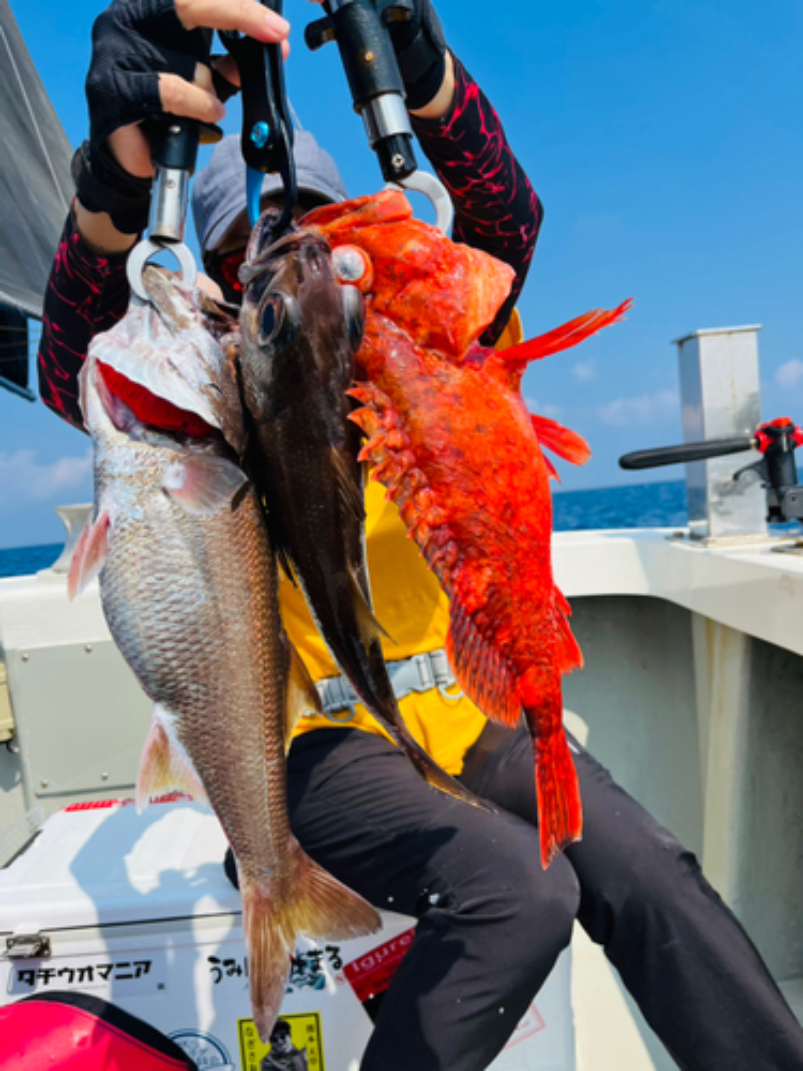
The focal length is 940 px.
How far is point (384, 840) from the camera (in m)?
0.78
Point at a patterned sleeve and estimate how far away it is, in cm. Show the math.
Position in the image: (485, 185)
Edge pixels: (455, 56), (504, 328)
Size in pixels = sqrt((504 - 455)^2 + (328 - 56)^2) = 276 px
Physical size ≈ 24.0 cm
Distance = focal length * physical size / size in pixels = 940 * 24.0 / 276 = 81.7 cm
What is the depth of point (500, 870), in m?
0.75
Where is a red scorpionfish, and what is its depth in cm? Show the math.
Position in the image: (472, 468)
Edge pixels: (388, 191), (568, 840)
Size in pixels = sqrt((568 - 388)^2 + (840 - 191)^2) = 673 px
Physical size ≈ 40.0 cm
Distance = focal length * physical size / size in pixels = 940 * 40.0 / 673 = 55.9 cm
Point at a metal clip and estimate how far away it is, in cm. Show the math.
Position in the image: (431, 193)
Edge pixels: (407, 176), (452, 219)
Size in pixels = sqrt((452 - 407)^2 + (219 - 176)^2) = 62 px
Physical size ≈ 4.0 cm
Distance = focal length * physical size / size in pixels = 940 * 4.0 / 62 = 60.6 cm
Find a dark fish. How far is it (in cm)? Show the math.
Position in the image: (317, 455)
Edge pixels: (266, 215), (433, 785)
Size in pixels = sqrt((433 - 266)^2 + (785 - 215)^2) = 594 px
Physical size ≈ 35.1 cm
Distance = focal length * physical size / size in pixels = 940 * 35.1 / 594 = 55.5 cm
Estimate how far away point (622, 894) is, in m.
0.77
